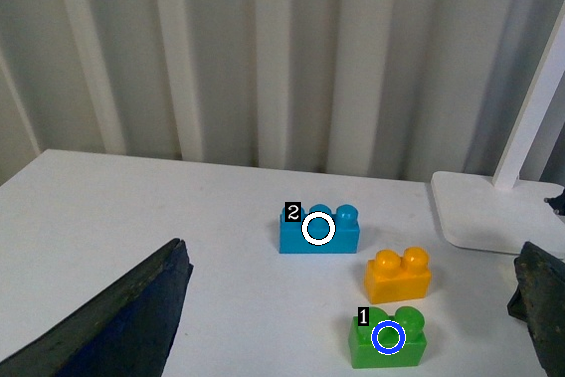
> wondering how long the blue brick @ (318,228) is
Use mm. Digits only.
96
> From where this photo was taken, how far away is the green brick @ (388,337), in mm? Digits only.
359
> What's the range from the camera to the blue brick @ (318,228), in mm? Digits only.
478
